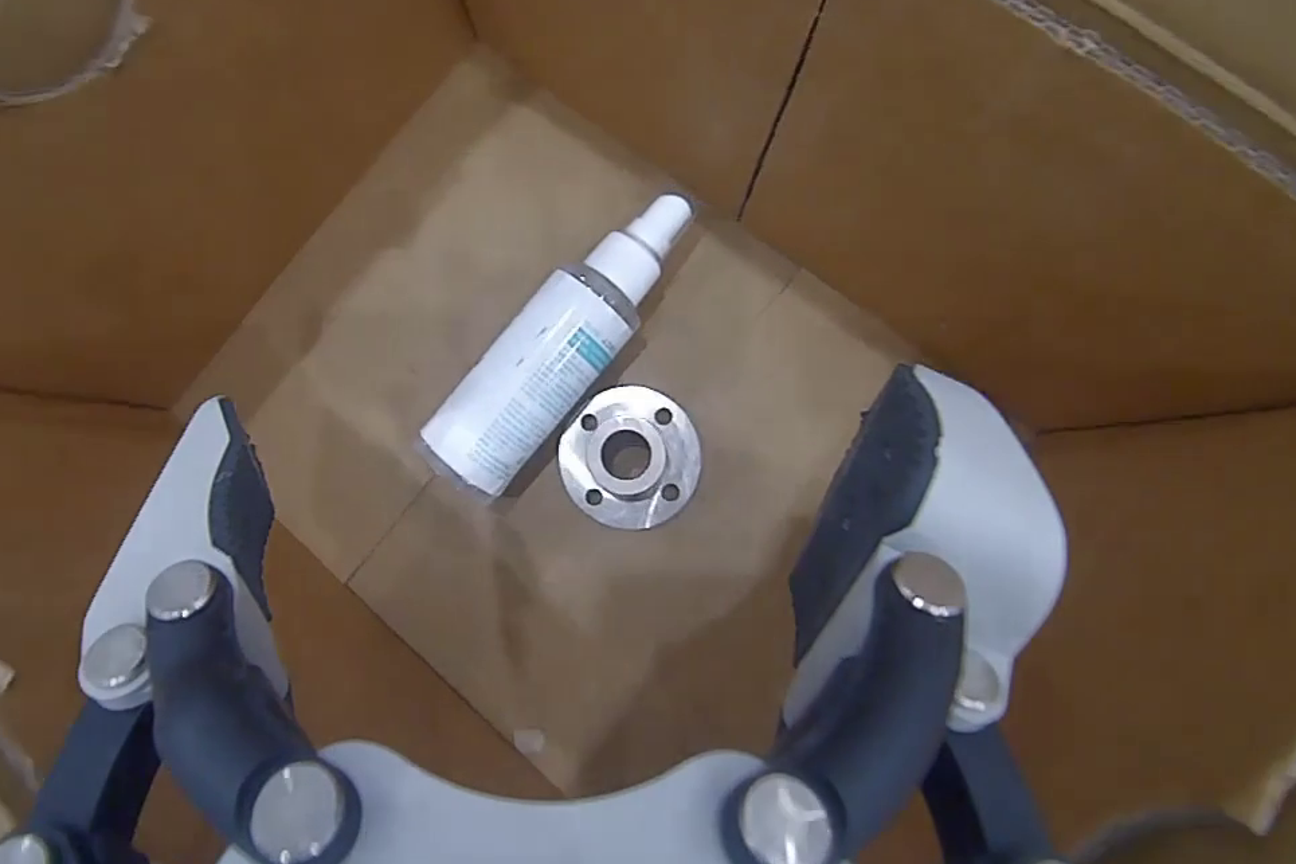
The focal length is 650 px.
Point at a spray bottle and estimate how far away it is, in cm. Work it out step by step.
Position in the image: (540, 355)
Opposite edges: (456, 477), (685, 200)
Span in pixels = sqrt((685 - 456)**2 + (477 - 200)**2) = 359 px
Physical span ~ 13.5 cm
Depth = focal length * physical span / span in pixels = 650 * 13.5 / 359 = 24.4 cm
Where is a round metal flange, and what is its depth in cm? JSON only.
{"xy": [633, 454], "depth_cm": 26.1}
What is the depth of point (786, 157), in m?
0.200
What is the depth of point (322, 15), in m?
0.214
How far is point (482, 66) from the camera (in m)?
0.287
